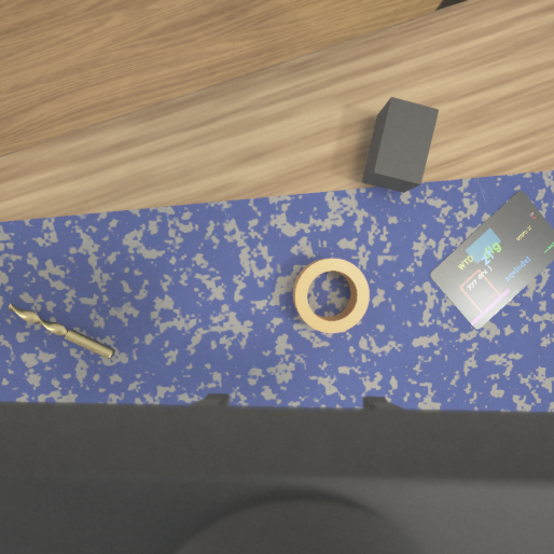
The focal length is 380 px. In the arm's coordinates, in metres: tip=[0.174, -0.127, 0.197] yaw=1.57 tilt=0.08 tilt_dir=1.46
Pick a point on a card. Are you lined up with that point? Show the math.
Card: at (498, 260)
Where the gripper would land: (280, 338)
Error right in the picture ≈ 0.151 m
Error up in the picture ≈ 0.056 m
Picture right, in the arm's axes = (cos(yaw), sin(yaw)) = (cos(1.57), sin(1.57)) = (0.001, 1.000)
Picture up, in the arm's axes = (-sin(yaw), cos(yaw)) = (-1.000, 0.001)
Move = error right × picture right + error up × picture up = 0.151 × (0.001, 1.000) + 0.056 × (-1.000, 0.001) = (-0.056, 0.151) m
Target = tip + move = (0.174, -0.127) + (-0.056, 0.151) = (0.118, 0.024) m
Length of the move = √((-0.056)² + 0.151²) = 0.161 m
Lined up (within 0.02 m)? 0.161 ≥ 0.02, so no
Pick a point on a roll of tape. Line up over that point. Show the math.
Roll of tape: at (354, 303)
Where the gripper would land: (280, 338)
Error right in the picture ≈ 0.047 m
Error up in the picture ≈ 0.026 m
Picture right, in the arm's axes = (cos(yaw), sin(yaw)) = (cos(1.57), sin(1.57)) = (0.001, 1.000)
Picture up, in the arm's axes = (-sin(yaw), cos(yaw)) = (-1.000, 0.001)
Move = error right × picture right + error up × picture up = 0.047 × (0.001, 1.000) + 0.026 × (-1.000, 0.001) = (-0.026, 0.047) m
Target = tip + move = (0.174, -0.127) + (-0.026, 0.047) = (0.148, -0.080) m
Length of the move = √((-0.026)² + 0.047²) = 0.054 m
Already lined up (within 0.02 m)? 0.054 ≥ 0.02, so no
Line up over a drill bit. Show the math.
Drill bit: at (65, 332)
Where the gripper would land: (280, 338)
Error right in the picture ≈ -0.136 m
Error up in the picture ≈ 0.004 m
Picture right, in the arm's axes = (cos(yaw), sin(yaw)) = (cos(1.57), sin(1.57)) = (0.001, 1.000)
Picture up, in the arm's axes = (-sin(yaw), cos(yaw)) = (-1.000, 0.001)
Move = error right × picture right + error up × picture up = -0.136 × (0.001, 1.000) + 0.004 × (-1.000, 0.001) = (-0.004, -0.136) m
Target = tip + move = (0.174, -0.127) + (-0.004, -0.136) = (0.170, -0.263) m
Length of the move = √((-0.004)² + (-0.136)²) = 0.136 m
Already lined up (within 0.02 m)? 0.136 ≥ 0.02, so no
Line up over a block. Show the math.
Block: at (400, 146)
Where the gripper would land: (280, 338)
Error right in the picture ≈ 0.068 m
Error up in the picture ≈ 0.121 m
Picture right, in the arm's axes = (cos(yaw), sin(yaw)) = (cos(1.57), sin(1.57)) = (0.001, 1.000)
Picture up, in the arm's axes = (-sin(yaw), cos(yaw)) = (-1.000, 0.001)
Move = error right × picture right + error up × picture up = 0.068 × (0.001, 1.000) + 0.121 × (-1.000, 0.001) = (-0.121, 0.068) m
Target = tip + move = (0.174, -0.127) + (-0.121, 0.068) = (0.053, -0.059) m
Length of the move = √((-0.121)² + 0.068²) = 0.139 m
Already lined up (within 0.02 m)? 0.139 ≥ 0.02, so no
